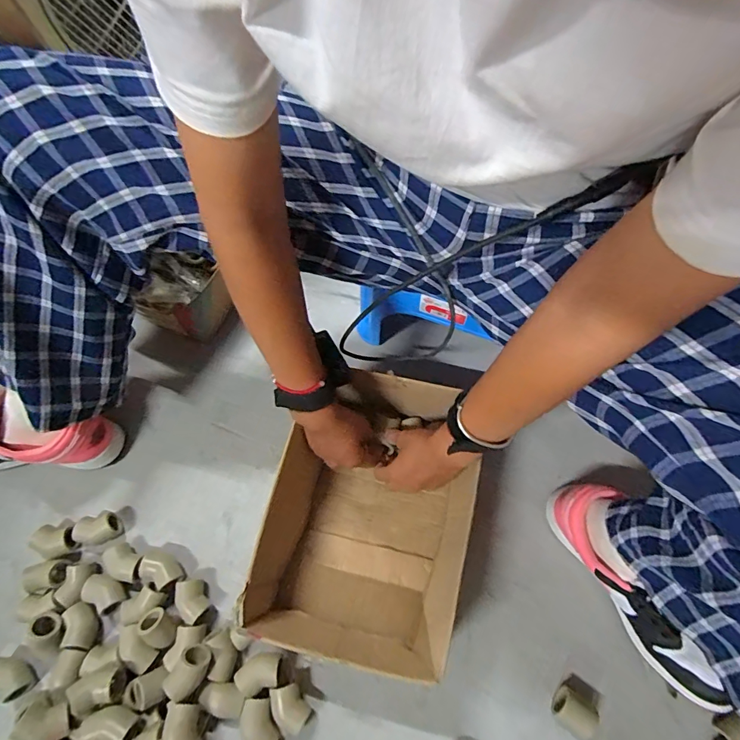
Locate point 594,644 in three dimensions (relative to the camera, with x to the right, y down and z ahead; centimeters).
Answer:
(27.2, 33.2, 52.2)

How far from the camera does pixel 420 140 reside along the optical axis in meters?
0.228

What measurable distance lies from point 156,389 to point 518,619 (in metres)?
0.597

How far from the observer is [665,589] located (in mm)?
402

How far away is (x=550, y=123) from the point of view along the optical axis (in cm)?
19.7

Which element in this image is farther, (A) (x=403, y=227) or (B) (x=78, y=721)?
(B) (x=78, y=721)

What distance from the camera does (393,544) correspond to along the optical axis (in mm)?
576

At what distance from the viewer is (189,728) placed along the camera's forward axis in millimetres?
464

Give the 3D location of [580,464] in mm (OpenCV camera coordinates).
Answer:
(298, 134, 611)

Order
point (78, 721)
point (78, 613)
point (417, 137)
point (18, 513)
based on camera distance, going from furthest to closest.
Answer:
1. point (18, 513)
2. point (78, 613)
3. point (78, 721)
4. point (417, 137)

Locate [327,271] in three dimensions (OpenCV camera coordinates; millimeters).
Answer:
(-44, -102, 448)

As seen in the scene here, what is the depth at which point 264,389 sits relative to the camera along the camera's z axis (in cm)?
67.2

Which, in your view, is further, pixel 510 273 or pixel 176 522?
pixel 176 522

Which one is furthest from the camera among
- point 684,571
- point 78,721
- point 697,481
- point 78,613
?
point 78,613

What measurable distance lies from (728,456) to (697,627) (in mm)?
231

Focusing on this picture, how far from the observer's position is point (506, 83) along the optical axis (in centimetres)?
18.6

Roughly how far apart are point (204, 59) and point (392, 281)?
264 mm

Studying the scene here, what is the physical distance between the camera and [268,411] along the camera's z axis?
65.6 cm

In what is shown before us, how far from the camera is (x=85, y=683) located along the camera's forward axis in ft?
1.575

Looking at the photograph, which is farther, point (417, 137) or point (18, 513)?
point (18, 513)

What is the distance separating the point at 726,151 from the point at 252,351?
2.002ft

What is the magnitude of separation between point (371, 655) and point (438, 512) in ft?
0.599

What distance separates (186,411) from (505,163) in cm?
57.2
